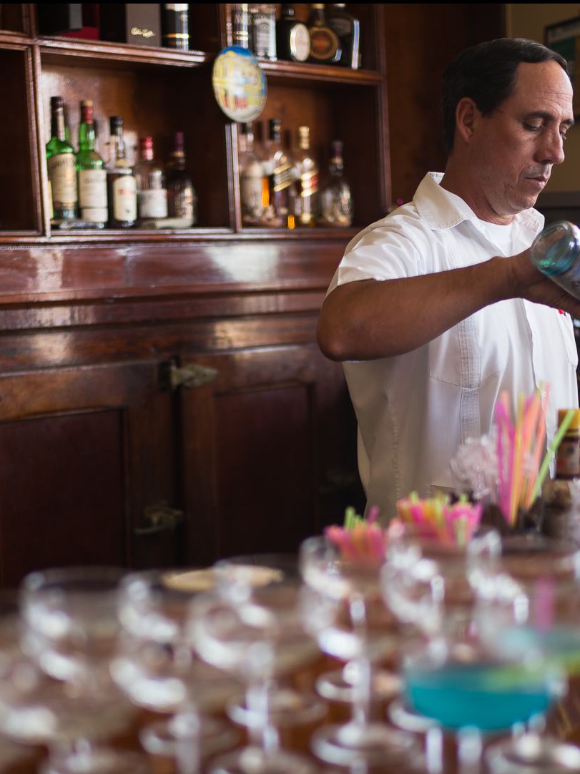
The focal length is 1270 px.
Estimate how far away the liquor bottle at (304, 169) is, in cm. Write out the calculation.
Edge pixels: (305, 125), (306, 226)
Real size ≈ 29.2 cm
Size in pixels = √((306 - 305)² + (226 - 125)²) = 101 px
Distance = focal length · real size / size in pixels = 1270 · 29.2 / 101 = 367.2 cm
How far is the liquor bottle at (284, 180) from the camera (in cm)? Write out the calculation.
Edge pixels: (278, 119), (288, 227)
Real size ≈ 31.1 cm
Size in pixels = √((288 - 278)² + (227 - 119)²) = 108 px
Distance = focal length · real size / size in pixels = 1270 · 31.1 / 108 = 365.7 cm
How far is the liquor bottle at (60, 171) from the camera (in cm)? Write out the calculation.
Edge pixels: (56, 96), (65, 228)
Real size ≈ 32.3 cm
Size in pixels = √((65 - 56)² + (228 - 96)²) = 132 px
Distance = focal length · real size / size in pixels = 1270 · 32.3 / 132 = 310.8 cm
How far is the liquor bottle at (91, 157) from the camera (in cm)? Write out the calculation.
Edge pixels: (88, 100), (93, 228)
Real size ≈ 32.0 cm
Size in pixels = √((93 - 88)² + (228 - 100)²) = 128 px
Distance = focal length · real size / size in pixels = 1270 · 32.0 / 128 = 317.5 cm
